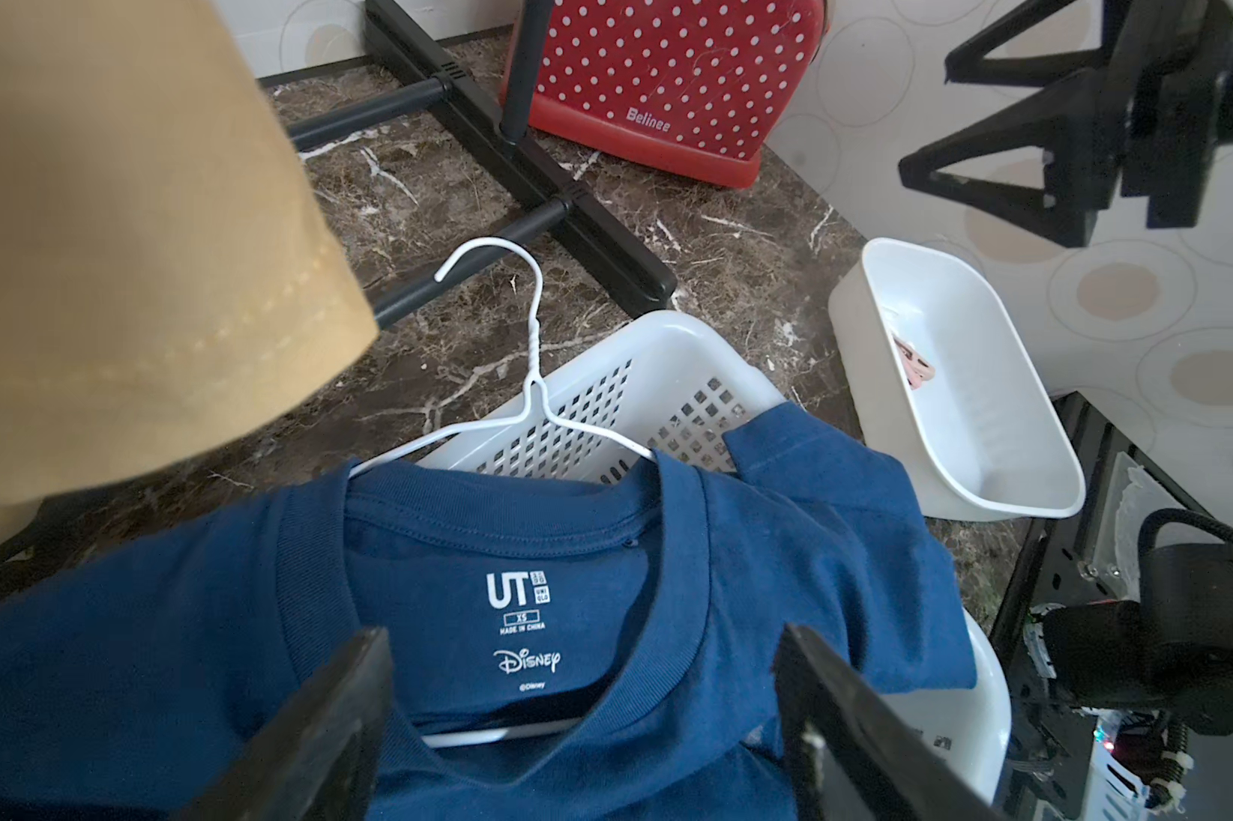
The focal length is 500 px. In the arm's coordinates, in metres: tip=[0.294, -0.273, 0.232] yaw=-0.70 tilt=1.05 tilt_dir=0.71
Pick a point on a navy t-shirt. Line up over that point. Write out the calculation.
Navy t-shirt: pixel (181, 624)
Spot straight below the gripper: (508, 679)
Gap right in the picture: about -0.100 m
Gap up in the picture: about 0.012 m
Picture right, in the arm's axes = (cos(yaw), sin(yaw)) = (cos(-0.70), sin(-0.70)) = (0.765, -0.644)
Picture up, in the arm's axes = (-sin(yaw), cos(yaw)) = (0.644, 0.765)
Move = gap right * picture right + gap up * picture up = -0.100 * (0.765, -0.644) + 0.012 * (0.644, 0.765) = (-0.069, 0.074) m
Goal = tip + move = (0.294, -0.273) + (-0.069, 0.074) = (0.225, -0.199) m
Distance to move = sqrt((-0.069)^2 + 0.074^2) = 0.101 m
Already lined up (within 0.02 m)? 0.101 >= 0.02, so no
